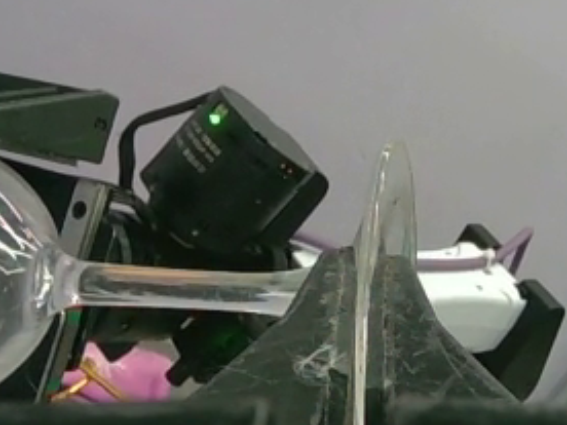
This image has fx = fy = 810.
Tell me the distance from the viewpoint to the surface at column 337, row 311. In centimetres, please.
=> Somewhere near 11.2 centimetres.
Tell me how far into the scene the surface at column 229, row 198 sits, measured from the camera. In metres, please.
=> Depth: 0.335 metres.
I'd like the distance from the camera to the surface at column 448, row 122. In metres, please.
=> Its depth is about 0.938 metres.
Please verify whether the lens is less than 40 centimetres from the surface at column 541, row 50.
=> no
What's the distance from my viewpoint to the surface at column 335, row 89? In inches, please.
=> Roughly 36.5 inches from the viewpoint.
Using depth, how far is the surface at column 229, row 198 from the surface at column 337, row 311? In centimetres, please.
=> I'd say 22.6 centimetres.
